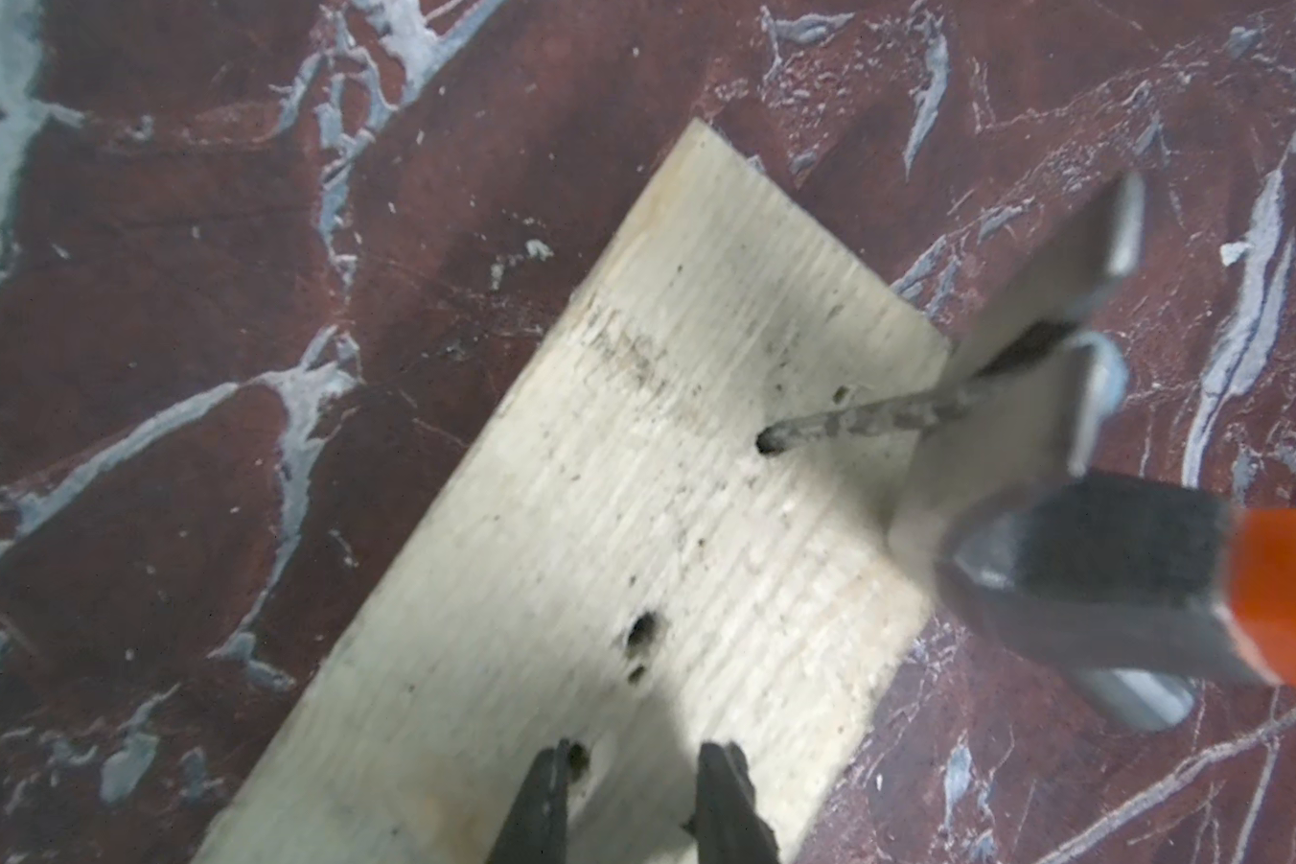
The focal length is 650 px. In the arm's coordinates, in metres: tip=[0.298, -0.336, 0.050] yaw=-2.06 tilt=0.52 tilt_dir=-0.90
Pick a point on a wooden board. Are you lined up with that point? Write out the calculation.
Wooden board: at (609, 580)
Going straight down, the gripper lands at: (626, 759)
Error right in the image ≈ -0.002 m
Error up in the image ≈ 0.025 m
Image right, in the arm's axes = (cos(yaw), sin(yaw)) = (cos(-2.06), sin(-2.06)) = (-0.470, -0.883)
Image up, in the arm's axes = (-sin(yaw), cos(yaw)) = (0.883, -0.470)
Move = error right × image right + error up × image up = -0.002 × (-0.470, -0.883) + 0.025 × (0.883, -0.470) = (0.023, -0.010) m
Goal = tip + move = (0.298, -0.336) + (0.023, -0.010) = (0.321, -0.346) m
Distance to move = √(0.023² + (-0.010)²) = 0.025 m
Lined up (within 0.02 m)? 0.025 ≥ 0.02, so no
